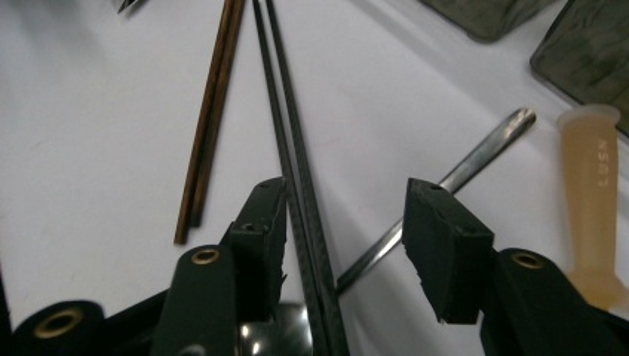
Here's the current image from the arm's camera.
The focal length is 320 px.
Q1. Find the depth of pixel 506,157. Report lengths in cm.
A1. 14.4

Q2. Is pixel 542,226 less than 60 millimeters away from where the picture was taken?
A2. no

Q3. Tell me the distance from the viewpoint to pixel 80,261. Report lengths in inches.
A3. 5.9

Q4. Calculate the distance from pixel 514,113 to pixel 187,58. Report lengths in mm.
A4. 186

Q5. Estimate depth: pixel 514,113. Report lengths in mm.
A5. 153

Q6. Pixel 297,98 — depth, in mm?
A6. 175

